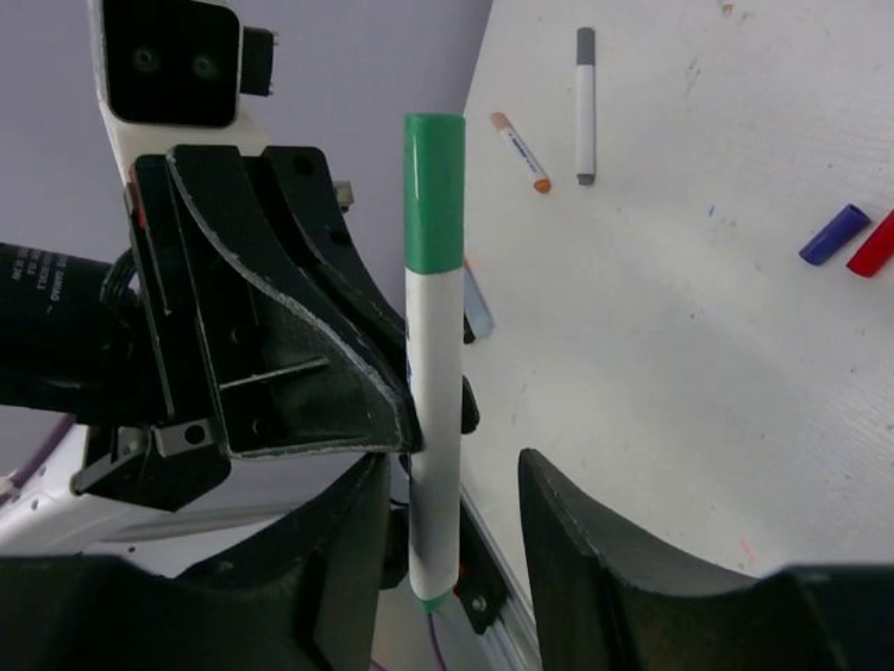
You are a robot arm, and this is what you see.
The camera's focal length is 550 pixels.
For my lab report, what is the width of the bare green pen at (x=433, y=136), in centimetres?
1.1 centimetres
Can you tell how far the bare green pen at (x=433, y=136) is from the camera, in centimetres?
9.9 centimetres
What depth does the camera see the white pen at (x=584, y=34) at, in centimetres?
42.0 centimetres
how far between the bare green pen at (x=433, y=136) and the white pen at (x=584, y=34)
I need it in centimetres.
39.3 centimetres
